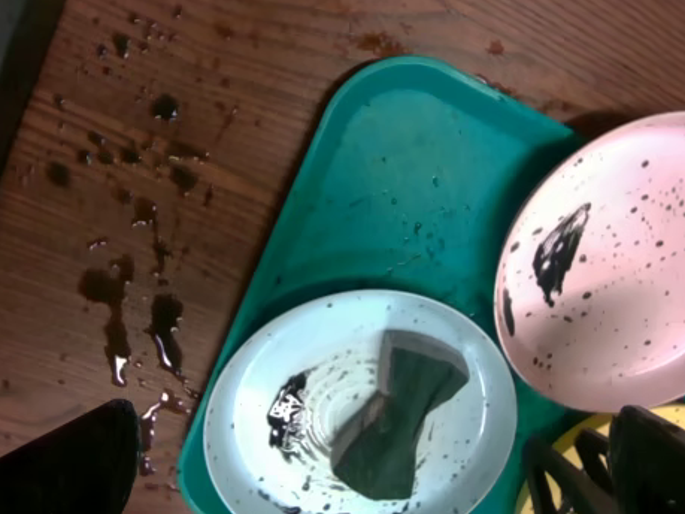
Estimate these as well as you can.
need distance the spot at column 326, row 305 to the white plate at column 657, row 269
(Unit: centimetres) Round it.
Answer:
My estimate is 20 cm.
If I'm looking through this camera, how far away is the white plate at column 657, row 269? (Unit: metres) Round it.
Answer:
0.29 m or so.
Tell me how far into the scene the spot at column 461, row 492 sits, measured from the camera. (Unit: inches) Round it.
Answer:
12 in or so.
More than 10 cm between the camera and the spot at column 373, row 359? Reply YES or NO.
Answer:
YES
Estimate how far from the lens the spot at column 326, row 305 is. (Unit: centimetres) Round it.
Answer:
The spot at column 326, row 305 sits about 28 cm away.
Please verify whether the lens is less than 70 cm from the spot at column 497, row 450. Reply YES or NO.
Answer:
YES
